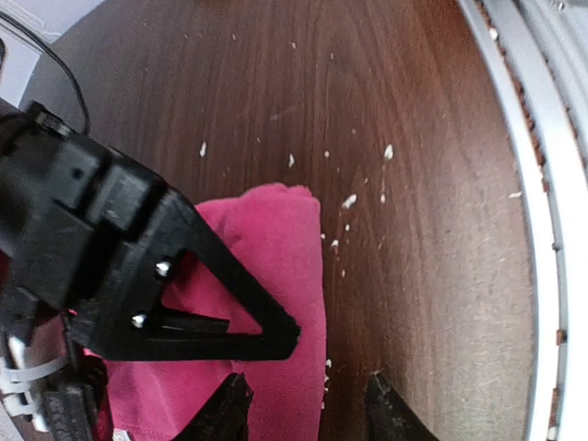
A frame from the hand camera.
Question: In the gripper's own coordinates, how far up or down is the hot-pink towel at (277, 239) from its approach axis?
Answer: Up by 0.029 metres.

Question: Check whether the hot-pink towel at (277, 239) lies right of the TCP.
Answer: nope

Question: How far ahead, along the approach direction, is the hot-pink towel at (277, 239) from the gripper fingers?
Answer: 0.055 metres.

